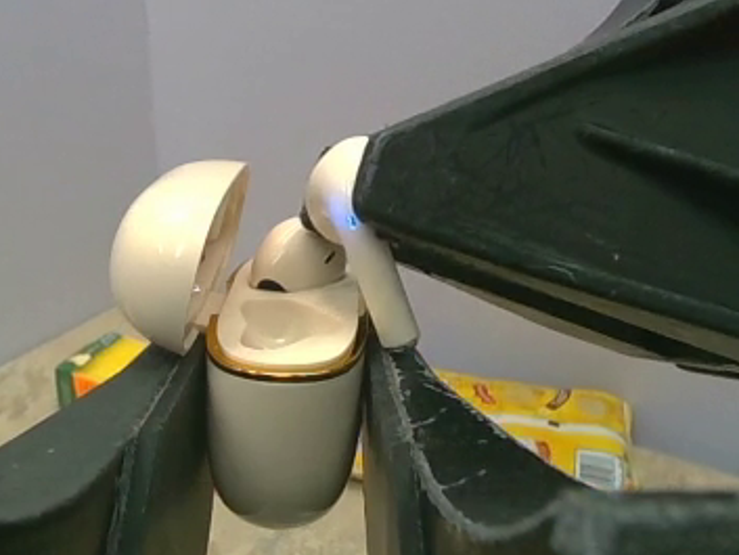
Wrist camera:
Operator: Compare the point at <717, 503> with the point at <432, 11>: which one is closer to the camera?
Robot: the point at <717, 503>
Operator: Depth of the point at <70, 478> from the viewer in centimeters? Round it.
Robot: 8 centimeters
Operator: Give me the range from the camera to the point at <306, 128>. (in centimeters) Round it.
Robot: 79 centimeters
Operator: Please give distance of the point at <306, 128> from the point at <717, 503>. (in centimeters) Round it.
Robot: 78 centimeters
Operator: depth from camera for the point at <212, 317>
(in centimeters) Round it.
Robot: 12 centimeters
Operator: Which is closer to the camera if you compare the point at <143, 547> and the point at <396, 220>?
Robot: the point at <143, 547>
